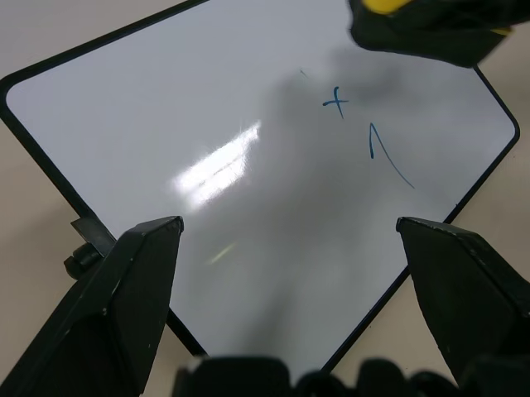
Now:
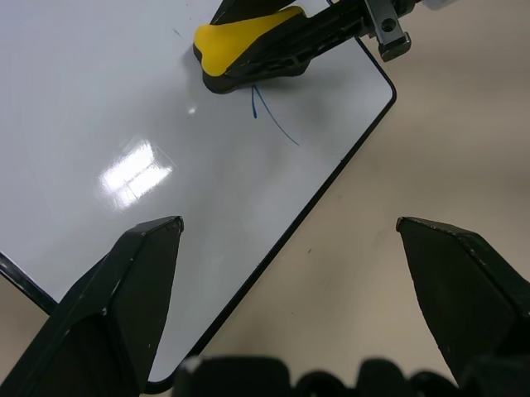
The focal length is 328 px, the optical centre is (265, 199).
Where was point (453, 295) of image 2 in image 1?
on the gripper
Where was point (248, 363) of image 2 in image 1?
on the gripper
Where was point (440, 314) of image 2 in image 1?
on the gripper
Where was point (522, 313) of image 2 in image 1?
on the gripper
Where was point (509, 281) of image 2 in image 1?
on the gripper
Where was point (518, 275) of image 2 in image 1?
on the gripper
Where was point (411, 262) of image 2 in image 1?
on the gripper
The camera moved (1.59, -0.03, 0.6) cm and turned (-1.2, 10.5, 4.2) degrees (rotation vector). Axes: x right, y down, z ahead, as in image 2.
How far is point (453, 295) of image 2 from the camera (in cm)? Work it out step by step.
In image 1: it moves with the camera, so can't triangulate
Depth by eye ≈ 7.5 cm
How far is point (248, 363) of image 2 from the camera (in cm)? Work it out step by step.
In image 1: it moves with the camera, so can't triangulate
Depth by eye ≈ 5.4 cm
